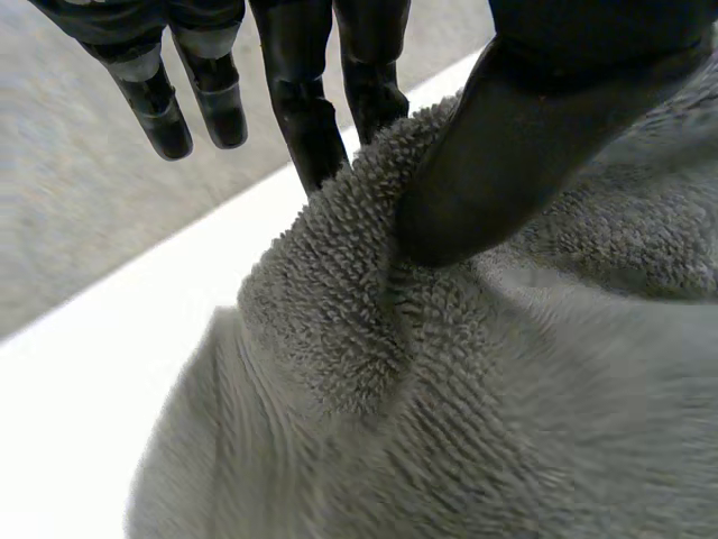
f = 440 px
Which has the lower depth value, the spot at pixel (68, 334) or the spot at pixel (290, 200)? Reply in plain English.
For the spot at pixel (68, 334) versus the spot at pixel (290, 200), closer to the camera is the spot at pixel (68, 334).
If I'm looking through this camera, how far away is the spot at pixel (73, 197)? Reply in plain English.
The distance between the lens and the spot at pixel (73, 197) is 519 mm.
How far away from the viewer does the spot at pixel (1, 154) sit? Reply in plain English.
The spot at pixel (1, 154) appears at a camera distance of 471 mm.
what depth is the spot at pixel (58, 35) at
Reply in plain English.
From the viewpoint of this photo, the spot at pixel (58, 35) is 479 mm away.
